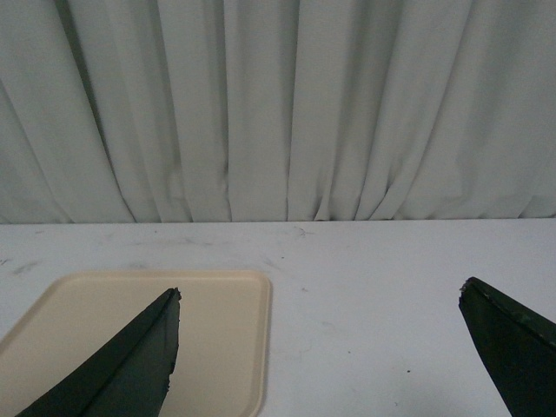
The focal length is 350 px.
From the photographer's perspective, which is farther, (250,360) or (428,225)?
(428,225)

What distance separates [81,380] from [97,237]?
0.60 metres

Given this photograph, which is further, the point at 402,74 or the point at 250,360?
the point at 402,74

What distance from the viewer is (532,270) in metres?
0.50

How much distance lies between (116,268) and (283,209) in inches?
11.16

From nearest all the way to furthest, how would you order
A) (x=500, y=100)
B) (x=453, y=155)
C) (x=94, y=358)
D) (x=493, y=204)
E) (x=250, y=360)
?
(x=94, y=358), (x=250, y=360), (x=500, y=100), (x=453, y=155), (x=493, y=204)

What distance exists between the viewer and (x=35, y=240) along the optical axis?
1.962 ft

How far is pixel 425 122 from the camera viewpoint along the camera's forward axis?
487mm

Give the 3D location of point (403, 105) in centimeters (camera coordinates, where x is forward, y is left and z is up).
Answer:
(47.6, -17.2, 14.8)

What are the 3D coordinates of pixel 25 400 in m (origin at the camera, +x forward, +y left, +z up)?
(0.342, 0.252, -0.187)

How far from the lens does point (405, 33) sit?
1.381 feet

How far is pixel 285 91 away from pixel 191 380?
379mm

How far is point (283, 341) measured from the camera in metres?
0.40

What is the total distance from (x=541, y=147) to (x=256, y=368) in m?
0.52

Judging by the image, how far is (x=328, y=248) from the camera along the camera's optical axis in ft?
1.82

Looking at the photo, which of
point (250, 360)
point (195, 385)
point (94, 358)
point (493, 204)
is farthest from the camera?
point (493, 204)

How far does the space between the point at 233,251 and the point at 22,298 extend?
29.9 centimetres

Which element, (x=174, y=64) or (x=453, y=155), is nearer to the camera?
(x=174, y=64)

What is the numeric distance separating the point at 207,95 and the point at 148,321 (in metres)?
0.44

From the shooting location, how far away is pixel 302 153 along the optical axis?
526mm

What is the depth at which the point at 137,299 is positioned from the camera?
1.517 feet

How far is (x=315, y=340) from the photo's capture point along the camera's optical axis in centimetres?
39.9

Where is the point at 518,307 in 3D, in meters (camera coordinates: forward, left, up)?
(0.082, -0.057, -0.023)
